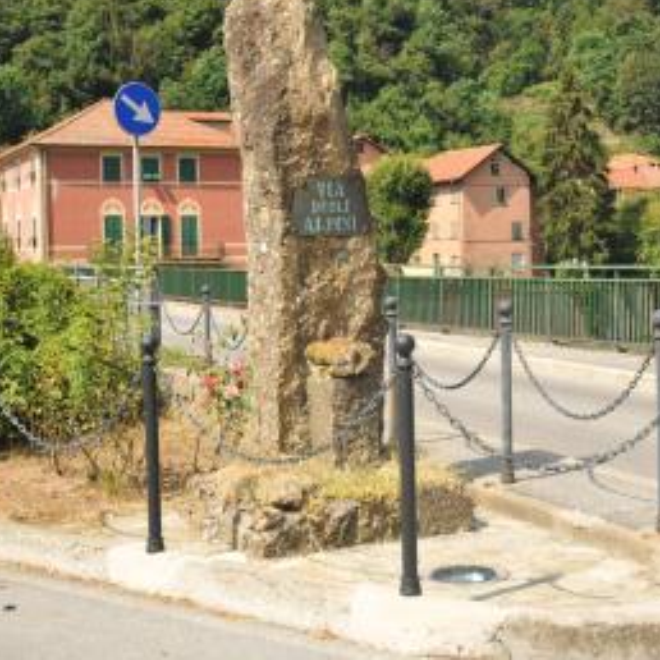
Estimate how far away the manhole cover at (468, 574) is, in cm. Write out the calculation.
Edges: (430, 574), (497, 574)
True size ≈ 35.3 cm
Size in pixels = 497 − 430 = 67 px
Focal length ≈ 1180 px
Depth = focal length × true size ÷ size in pixels = 1180 × 35.3 ÷ 67 = 621.7 cm
